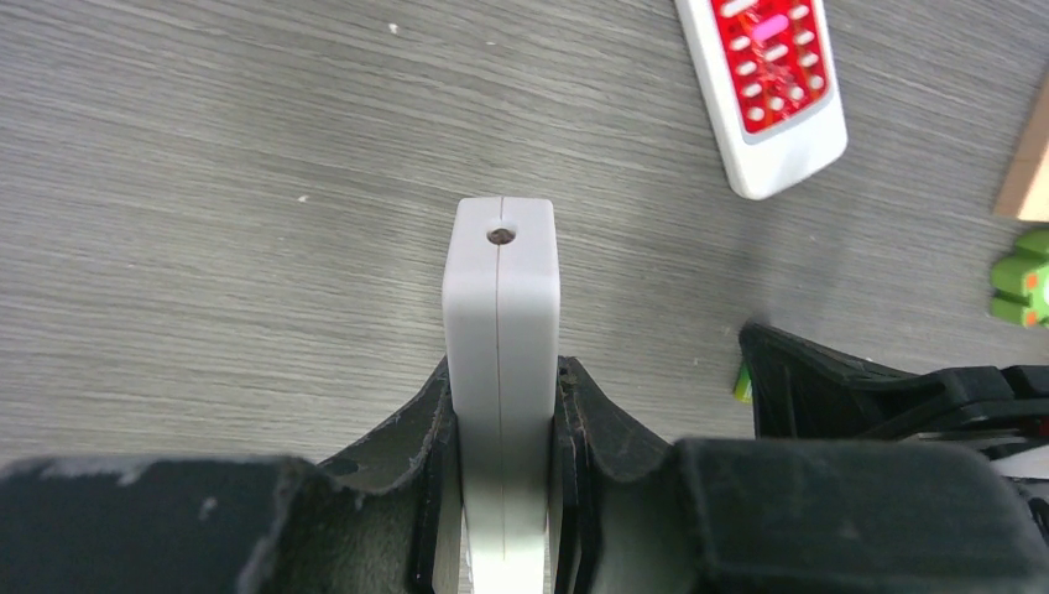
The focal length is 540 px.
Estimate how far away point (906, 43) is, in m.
0.24
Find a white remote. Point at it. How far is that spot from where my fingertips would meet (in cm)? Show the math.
Where the fingertips would meet: at (513, 364), depth ≈ 14.9 cm
White remote: at (758, 40), depth ≈ 21.0 cm
Forward = object depth - fingertip depth = 21.0 - 14.9 = 6.1 cm
Right of the fingertips ≈ 9.6 cm
Down from the fingertips ≈ -12.1 cm
Straight-line distance = √(forward² + right² + down²) = √(6.1² + 9.6² + (-12.1)²) = 16.6 cm
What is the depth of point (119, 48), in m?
0.18
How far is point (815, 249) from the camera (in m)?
0.27
